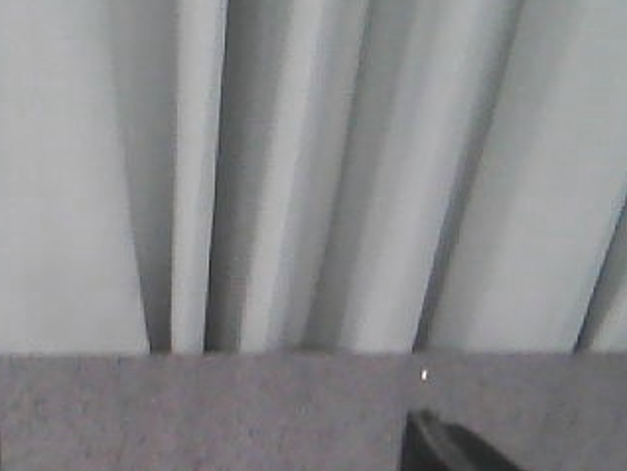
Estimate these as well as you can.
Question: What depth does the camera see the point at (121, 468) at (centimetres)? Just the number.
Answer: 61.2

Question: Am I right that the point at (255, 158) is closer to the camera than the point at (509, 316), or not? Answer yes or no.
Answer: yes

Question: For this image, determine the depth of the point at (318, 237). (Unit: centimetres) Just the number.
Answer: 74.8

